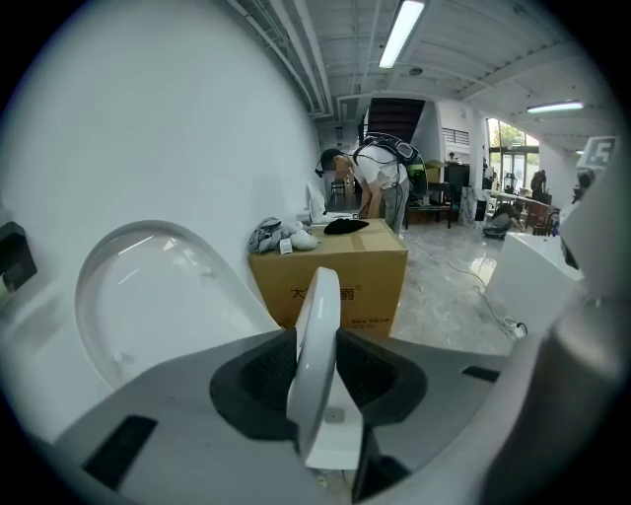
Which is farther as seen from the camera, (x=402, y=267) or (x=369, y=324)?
(x=369, y=324)

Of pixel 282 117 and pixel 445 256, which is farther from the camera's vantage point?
pixel 445 256

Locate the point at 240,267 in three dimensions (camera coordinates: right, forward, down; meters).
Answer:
(-0.416, 0.767, 0.076)

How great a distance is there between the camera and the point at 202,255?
0.33 m

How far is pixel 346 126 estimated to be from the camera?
397.2 cm

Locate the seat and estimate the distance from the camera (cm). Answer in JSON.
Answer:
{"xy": [320, 325], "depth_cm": 10.2}

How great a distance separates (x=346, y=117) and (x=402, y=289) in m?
4.67

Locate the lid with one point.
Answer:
(148,295)

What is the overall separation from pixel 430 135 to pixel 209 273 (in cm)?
490.9

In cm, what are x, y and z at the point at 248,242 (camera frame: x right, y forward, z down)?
(-40.2, 85.3, -7.1)

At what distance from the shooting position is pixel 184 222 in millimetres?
458

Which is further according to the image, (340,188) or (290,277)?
(340,188)

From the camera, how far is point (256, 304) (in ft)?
1.40

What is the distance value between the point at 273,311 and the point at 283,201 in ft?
3.19

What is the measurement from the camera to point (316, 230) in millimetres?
1086

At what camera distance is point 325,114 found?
9.405ft

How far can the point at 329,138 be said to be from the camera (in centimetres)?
430.5

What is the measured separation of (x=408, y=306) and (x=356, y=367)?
1.37 meters

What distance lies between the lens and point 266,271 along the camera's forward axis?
840 millimetres
